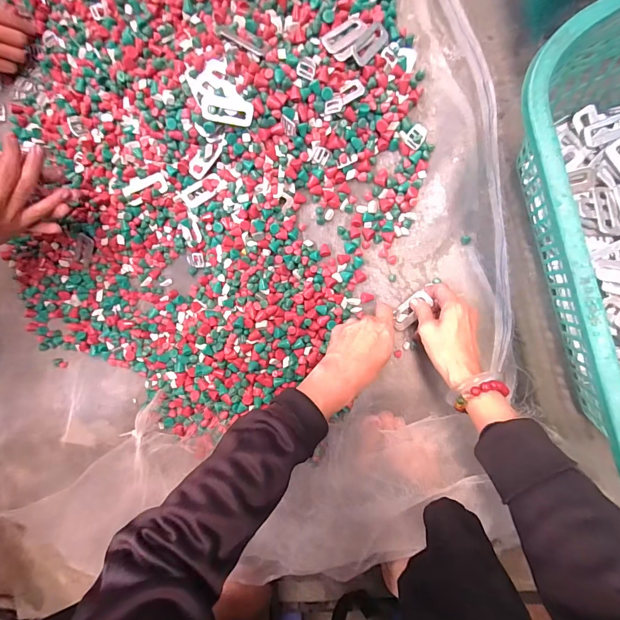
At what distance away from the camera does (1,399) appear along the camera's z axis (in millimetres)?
549

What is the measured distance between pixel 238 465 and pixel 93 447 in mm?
366

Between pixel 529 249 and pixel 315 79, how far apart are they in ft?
1.104

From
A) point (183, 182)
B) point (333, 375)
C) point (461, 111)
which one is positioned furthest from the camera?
point (183, 182)

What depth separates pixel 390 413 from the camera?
0.461 m

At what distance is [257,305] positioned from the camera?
0.484m

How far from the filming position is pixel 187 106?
17.22 inches

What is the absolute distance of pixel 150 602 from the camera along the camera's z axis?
0.690 feet

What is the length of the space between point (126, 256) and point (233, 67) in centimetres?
29.3

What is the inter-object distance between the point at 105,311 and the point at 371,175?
429 millimetres

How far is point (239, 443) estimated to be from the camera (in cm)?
31.0

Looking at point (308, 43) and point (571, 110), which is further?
point (308, 43)

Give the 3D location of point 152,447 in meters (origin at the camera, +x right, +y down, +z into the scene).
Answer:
(-0.225, 0.197, 0.506)

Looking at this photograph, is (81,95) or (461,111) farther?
(81,95)

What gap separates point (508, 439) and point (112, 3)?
719 mm

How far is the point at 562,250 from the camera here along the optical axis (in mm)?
299

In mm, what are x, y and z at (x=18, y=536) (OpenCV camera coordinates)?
(-439, 340, 531)

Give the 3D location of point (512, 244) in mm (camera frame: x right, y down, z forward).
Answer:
(258, -84, 449)

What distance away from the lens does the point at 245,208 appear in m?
0.473

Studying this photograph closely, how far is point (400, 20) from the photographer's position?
45.7cm

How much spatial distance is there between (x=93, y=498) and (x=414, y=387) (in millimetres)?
483

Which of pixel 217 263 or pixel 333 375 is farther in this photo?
pixel 217 263

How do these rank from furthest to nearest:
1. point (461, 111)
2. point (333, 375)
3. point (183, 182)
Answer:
point (183, 182) > point (461, 111) > point (333, 375)
